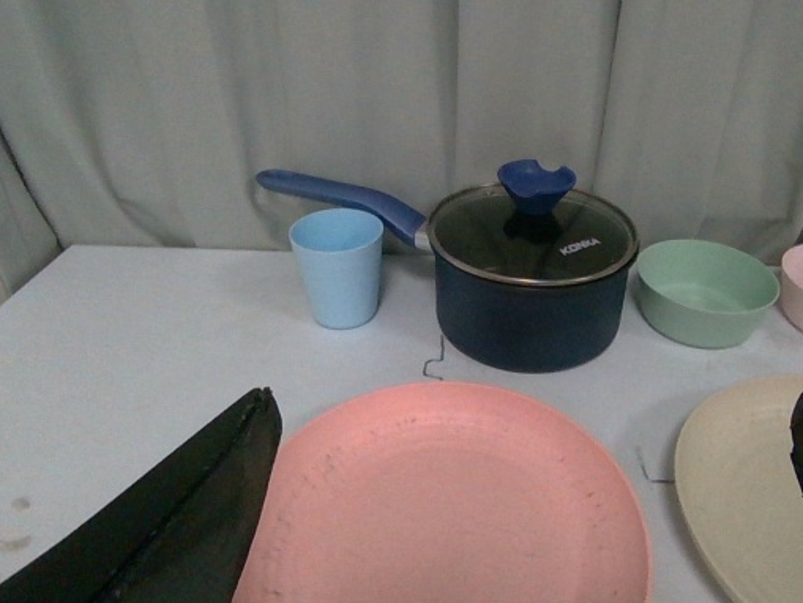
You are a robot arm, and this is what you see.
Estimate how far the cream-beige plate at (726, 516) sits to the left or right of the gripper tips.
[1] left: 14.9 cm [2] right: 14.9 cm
2
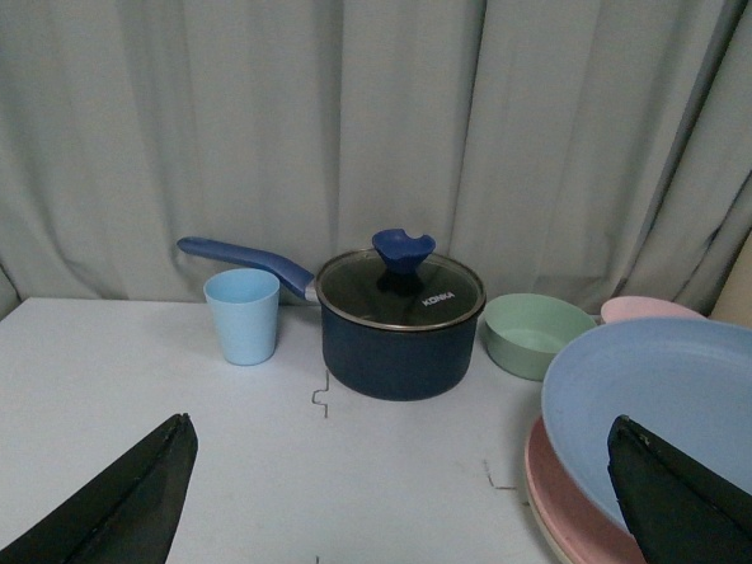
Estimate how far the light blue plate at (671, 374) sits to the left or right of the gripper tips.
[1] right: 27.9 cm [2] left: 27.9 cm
1
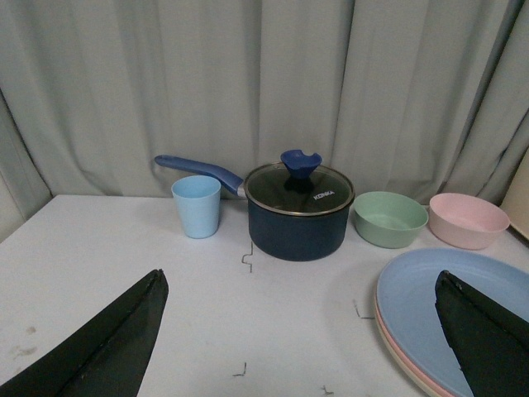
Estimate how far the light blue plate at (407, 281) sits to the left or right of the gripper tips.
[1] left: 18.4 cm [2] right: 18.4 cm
2
